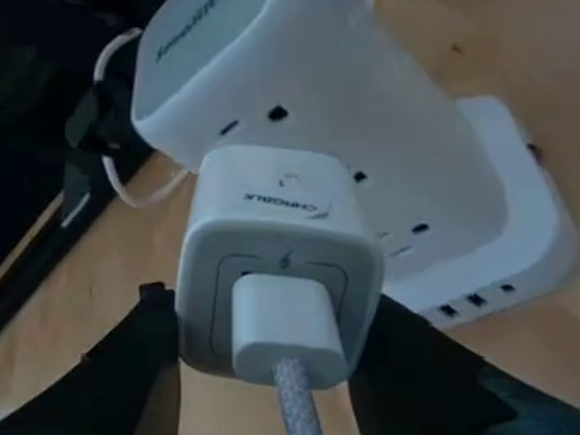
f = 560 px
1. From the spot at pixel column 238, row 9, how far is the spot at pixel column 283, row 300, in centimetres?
About 10.5 cm.
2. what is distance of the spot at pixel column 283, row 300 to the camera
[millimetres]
About 89 mm.
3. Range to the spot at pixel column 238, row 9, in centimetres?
About 16.1 cm.
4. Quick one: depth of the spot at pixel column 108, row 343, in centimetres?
About 7.6 cm.
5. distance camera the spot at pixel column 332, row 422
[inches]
About 10.2 in.
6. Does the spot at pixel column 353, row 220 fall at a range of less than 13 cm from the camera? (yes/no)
Yes.
